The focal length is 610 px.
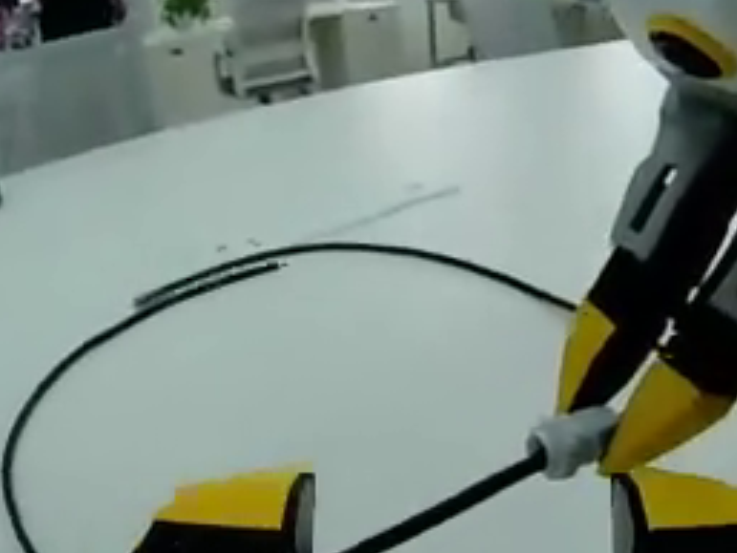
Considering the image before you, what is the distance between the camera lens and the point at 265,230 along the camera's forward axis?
24.76 inches

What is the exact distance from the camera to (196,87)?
327.9 cm

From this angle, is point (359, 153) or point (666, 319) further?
point (359, 153)

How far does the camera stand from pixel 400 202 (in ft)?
2.150

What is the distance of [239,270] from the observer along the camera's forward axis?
551 millimetres

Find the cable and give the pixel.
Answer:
(428, 520)

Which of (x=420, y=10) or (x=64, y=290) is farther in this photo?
(x=420, y=10)

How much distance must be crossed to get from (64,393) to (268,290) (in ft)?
0.636

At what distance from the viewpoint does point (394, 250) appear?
55.1 cm

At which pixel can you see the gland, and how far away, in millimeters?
(566, 439), 189 millimeters

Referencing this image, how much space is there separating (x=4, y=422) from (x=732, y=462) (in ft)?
1.550

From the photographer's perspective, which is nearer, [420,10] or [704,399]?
[704,399]

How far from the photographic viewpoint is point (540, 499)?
0.946ft

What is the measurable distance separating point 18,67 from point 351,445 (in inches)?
43.64

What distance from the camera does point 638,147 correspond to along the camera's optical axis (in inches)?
29.08

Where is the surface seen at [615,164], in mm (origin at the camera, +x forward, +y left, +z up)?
(690, -301, 134)

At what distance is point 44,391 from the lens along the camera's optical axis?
1.346 feet

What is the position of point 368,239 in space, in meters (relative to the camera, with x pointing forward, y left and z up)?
(0.585, 0.000, 0.036)
